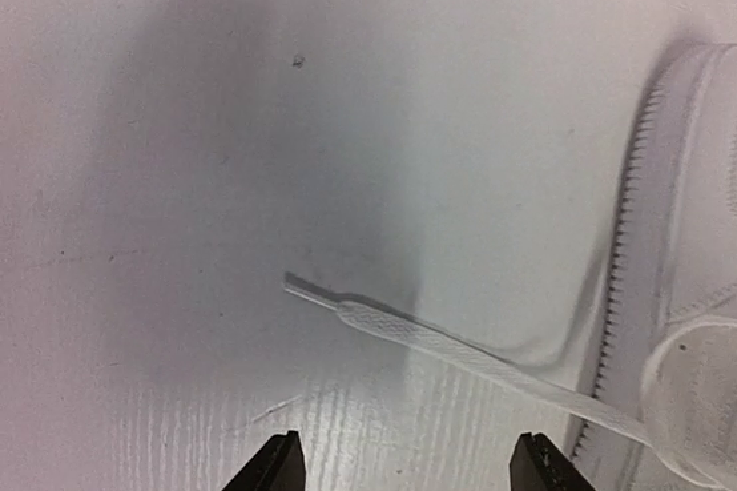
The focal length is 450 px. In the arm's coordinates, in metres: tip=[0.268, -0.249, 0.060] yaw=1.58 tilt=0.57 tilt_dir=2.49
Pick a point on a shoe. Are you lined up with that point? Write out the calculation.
Shoe: at (732, 246)
Going straight down, the gripper lands at: (352, 374)
Error right in the picture ≈ 0.126 m
Error up in the picture ≈ 0.043 m
Picture right, in the arm's axes = (cos(yaw), sin(yaw)) = (cos(1.58), sin(1.58)) = (-0.009, 1.000)
Picture up, in the arm's axes = (-sin(yaw), cos(yaw)) = (-1.000, -0.009)
Move = error right * picture right + error up * picture up = 0.126 * (-0.009, 1.000) + 0.043 * (-1.000, -0.009) = (-0.044, 0.126) m
Goal = tip + move = (0.268, -0.249) + (-0.044, 0.126) = (0.224, -0.123) m
Distance to move = sqrt((-0.044)^2 + 0.126^2) = 0.133 m
Lined up (within 0.02 m)? 0.133 >= 0.02, so no
